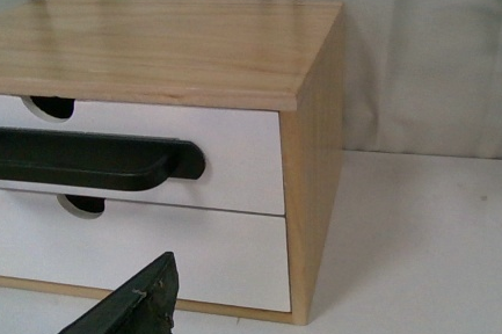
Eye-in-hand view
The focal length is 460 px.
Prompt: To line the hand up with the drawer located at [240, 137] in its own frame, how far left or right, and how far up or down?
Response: The gripper should go 59 mm to the left and 65 mm down.

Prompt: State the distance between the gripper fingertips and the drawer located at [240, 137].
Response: The gap is 206 mm.

